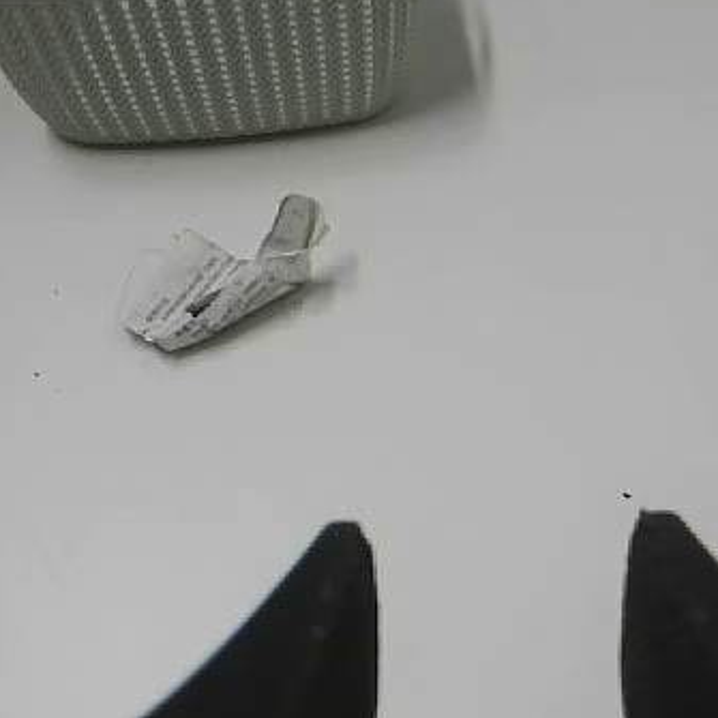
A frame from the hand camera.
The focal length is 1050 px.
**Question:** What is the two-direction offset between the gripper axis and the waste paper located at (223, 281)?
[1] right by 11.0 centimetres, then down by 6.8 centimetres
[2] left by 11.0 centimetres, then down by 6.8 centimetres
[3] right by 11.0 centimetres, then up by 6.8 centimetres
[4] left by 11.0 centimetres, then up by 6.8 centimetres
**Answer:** 2

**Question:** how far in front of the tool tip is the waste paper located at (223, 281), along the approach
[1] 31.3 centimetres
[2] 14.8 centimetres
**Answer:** 1

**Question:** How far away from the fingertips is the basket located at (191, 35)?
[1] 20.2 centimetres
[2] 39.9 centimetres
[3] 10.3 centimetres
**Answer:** 2

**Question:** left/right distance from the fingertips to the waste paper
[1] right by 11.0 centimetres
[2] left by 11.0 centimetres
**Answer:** 2

